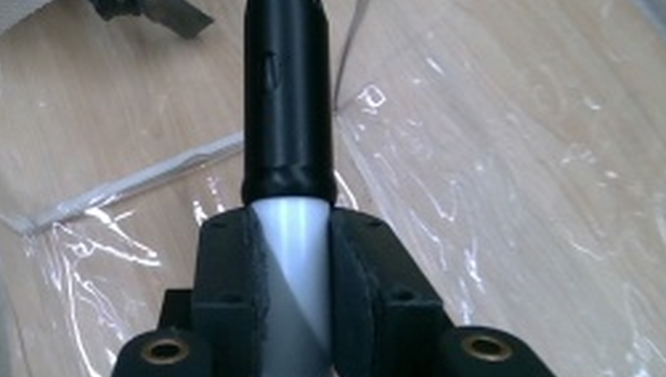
Question: Which is farther from the spot the photo was taken from, the black cap at (290,67) or the point at (494,319)? Answer in a sentence.
Answer: Ranking the black cap at (290,67) and the point at (494,319) by depth, the farther comes out as the point at (494,319).

Question: Does the point at (195,152) sit beyond the 20 centimeters mark from the camera? Write 1 for yes and 0 for no.
Answer: 1

Question: Compare the depth of the point at (224,359) and the point at (505,298); which is closer to the camera? Answer in a sentence.
Answer: Between the point at (505,298) and the point at (224,359), the nearer to the camera turns out to be the point at (224,359).

Question: At what distance from the camera does the point at (287,30) appear? Answer in a sentence.
Answer: The range from the camera to the point at (287,30) is 12.7 centimeters.

Question: What's nearer the camera in this picture, the point at (43,120) or the point at (335,25)? Answer in a sentence.
Answer: In this photo, of the point at (43,120) and the point at (335,25), the one closer to the camera is the point at (43,120).

Question: Please give distance of the black cap at (290,67) from the point at (43,120). Answer in a sentence.
Answer: Measured in 3D, the distance from the black cap at (290,67) to the point at (43,120) is 27.7 centimeters.

